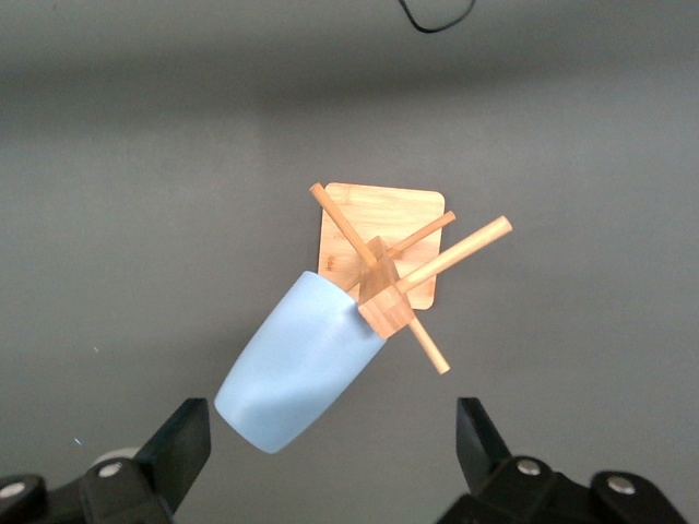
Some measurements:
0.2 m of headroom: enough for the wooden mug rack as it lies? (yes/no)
no
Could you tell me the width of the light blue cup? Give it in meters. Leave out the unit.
0.068
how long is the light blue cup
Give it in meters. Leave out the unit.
0.108
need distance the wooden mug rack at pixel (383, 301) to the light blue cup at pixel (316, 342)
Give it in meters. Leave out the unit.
0.055
